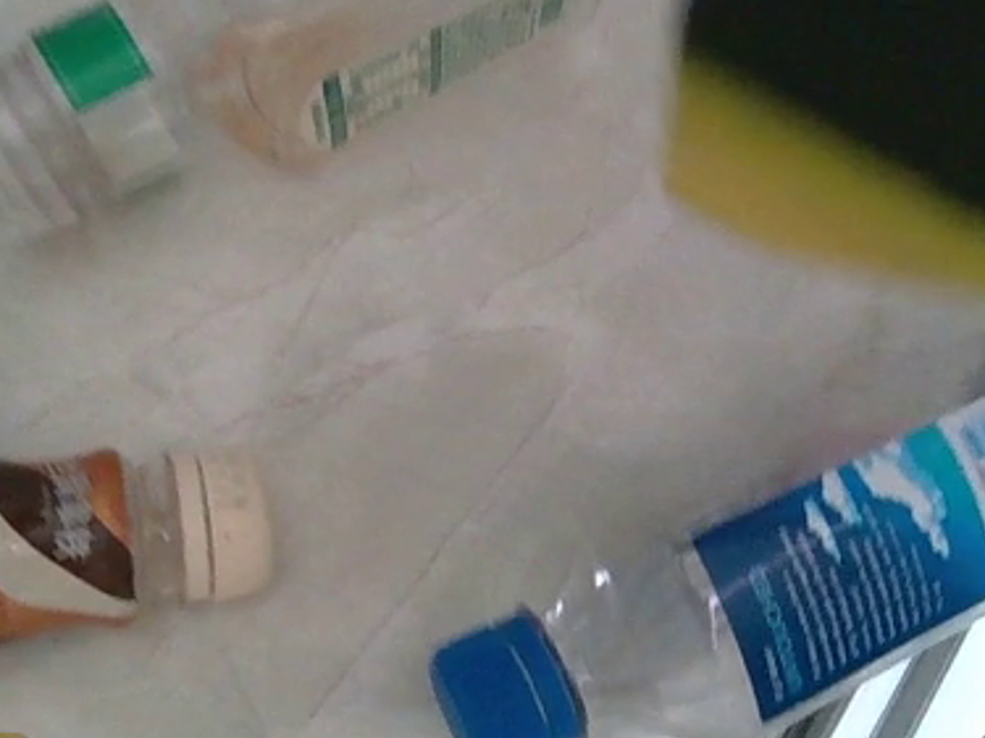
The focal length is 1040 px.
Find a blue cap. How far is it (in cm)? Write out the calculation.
Position in the image: (508, 699)
Opposite edges: (450, 723), (563, 667)
Size in pixels = √((563 − 450)² + (723 − 667)²) = 126 px
Physical size ≈ 2.5 cm
Distance = focal length × physical size / size in pixels = 1040 × 2.5 / 126 = 20.6 cm
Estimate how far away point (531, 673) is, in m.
0.206
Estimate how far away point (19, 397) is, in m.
0.242
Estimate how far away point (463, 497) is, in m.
0.256
